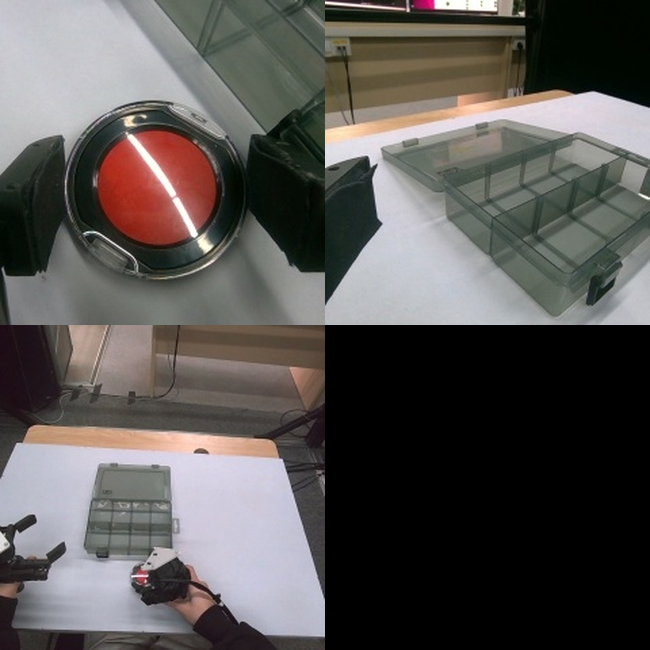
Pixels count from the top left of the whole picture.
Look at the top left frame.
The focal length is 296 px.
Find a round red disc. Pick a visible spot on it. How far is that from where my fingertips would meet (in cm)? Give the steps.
Where the fingertips would meet: pixel (158, 179), depth ~ 11.2 cm
Round red disc: pixel (157, 186), depth ~ 9.1 cm
Forward = object depth - fingertip depth = 9.1 - 11.2 = -2.1 cm
Right of the fingertips ~ -0.2 cm
Down from the fingertips ~ 0.1 cm
Straight-line distance = sqrt(forward**2 + right**2 + down**2) = sqrt((-2.1)**2 + (-0.2)**2 + 0.1**2) = 2.1 cm
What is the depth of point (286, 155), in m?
0.078
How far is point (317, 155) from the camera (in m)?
0.082
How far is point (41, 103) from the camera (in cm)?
11.7
